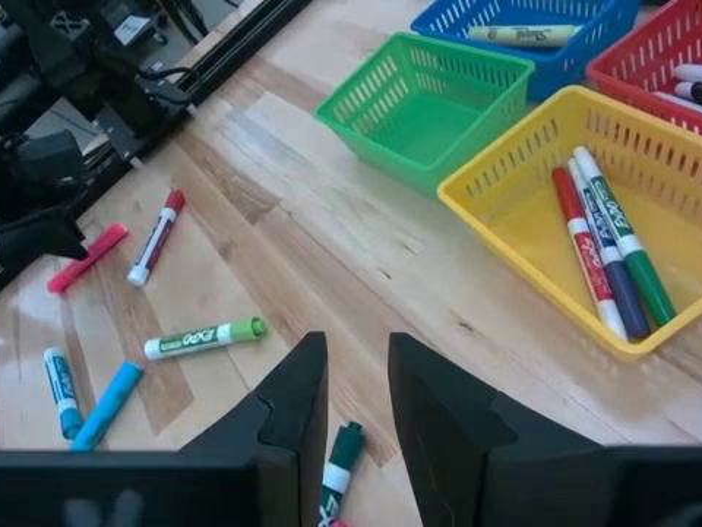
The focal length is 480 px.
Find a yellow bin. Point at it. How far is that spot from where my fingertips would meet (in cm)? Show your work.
Where the fingertips would meet: at (357, 348), depth: about 10.9 cm
Yellow bin: at (695, 191), depth: about 26.1 cm
Forward = object depth - fingertip depth = 26.1 - 10.9 = 15.2 cm
Right of the fingertips: about 20.3 cm
Down from the fingertips: about -6.1 cm
Distance = sqrt(forward^2 + right^2 + down^2) = sqrt(15.2^2 + 20.3^2 + (-6.1)^2) = 26.1 cm
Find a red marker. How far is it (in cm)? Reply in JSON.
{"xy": [142, 268], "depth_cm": 50.1}
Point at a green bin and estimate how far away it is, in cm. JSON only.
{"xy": [429, 101], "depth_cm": 44.2}
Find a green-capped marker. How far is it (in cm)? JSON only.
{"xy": [246, 330], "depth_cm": 38.1}
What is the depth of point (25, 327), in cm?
58.0
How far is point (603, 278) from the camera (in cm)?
27.4
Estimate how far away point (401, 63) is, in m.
0.437
